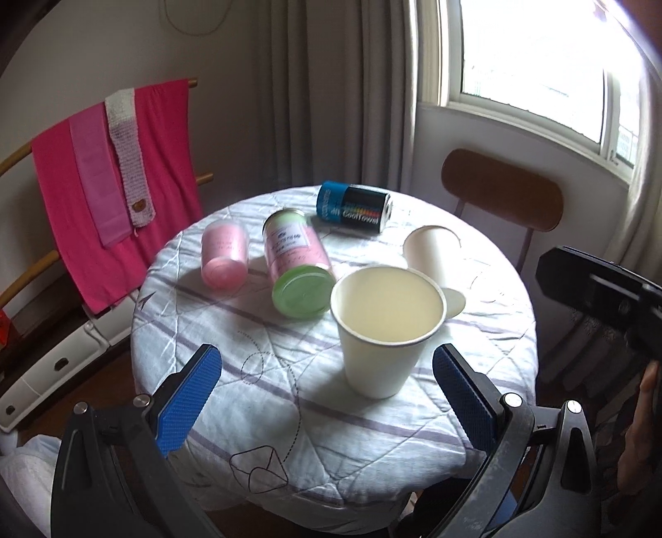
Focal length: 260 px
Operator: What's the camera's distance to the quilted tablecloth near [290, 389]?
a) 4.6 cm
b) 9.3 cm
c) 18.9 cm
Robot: c) 18.9 cm
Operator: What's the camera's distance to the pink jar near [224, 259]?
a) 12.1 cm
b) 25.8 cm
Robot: b) 25.8 cm
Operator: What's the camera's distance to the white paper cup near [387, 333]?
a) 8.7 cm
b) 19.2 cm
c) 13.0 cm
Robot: b) 19.2 cm
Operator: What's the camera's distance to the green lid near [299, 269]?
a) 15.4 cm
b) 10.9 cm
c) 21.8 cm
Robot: c) 21.8 cm
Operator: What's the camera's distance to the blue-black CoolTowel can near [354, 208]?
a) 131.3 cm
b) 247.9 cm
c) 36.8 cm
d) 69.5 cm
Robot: c) 36.8 cm
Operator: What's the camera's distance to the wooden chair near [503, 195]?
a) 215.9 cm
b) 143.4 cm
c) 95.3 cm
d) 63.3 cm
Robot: d) 63.3 cm
